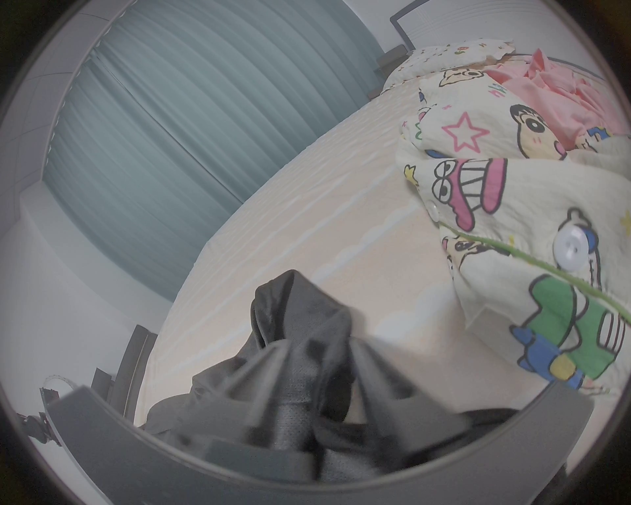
Operator: Depth estimate for point <331, 270>, please.
a) 11.5 in
b) 6.0 in
Robot: b
Operator: Less than 20 in from the camera: is that where point <202, 173> is?
a) No
b) Yes
Robot: a
Operator: Tell me: point <165, 187> or point <347, 173>, which is nearer the camera?
a) point <347, 173>
b) point <165, 187>
Robot: a
Operator: What's the camera's distance to point <456, 148>?
a) 1.7 in
b) 0.9 in
c) 2.9 in
d) 5.1 in
Robot: c
Operator: Check which of point <194, 155> and point <340, 210> is farther from the camera.
a) point <340, 210>
b) point <194, 155>
Robot: b
Operator: how far apart point <165, 187> and point <340, 210>
a) 145.3 in
b) 63.9 in
c) 96.3 in
Robot: b
